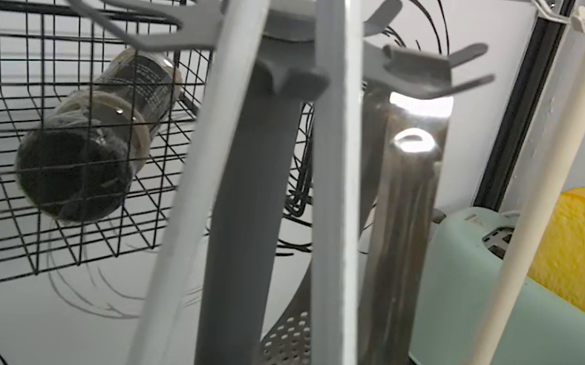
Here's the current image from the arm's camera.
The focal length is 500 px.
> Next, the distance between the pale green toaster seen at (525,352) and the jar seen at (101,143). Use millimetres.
429
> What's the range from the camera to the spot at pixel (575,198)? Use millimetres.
461
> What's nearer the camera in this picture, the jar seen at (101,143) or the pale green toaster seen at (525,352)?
jar
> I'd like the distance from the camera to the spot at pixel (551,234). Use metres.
0.474
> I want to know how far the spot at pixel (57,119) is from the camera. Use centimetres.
19.8
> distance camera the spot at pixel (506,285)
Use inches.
14.5
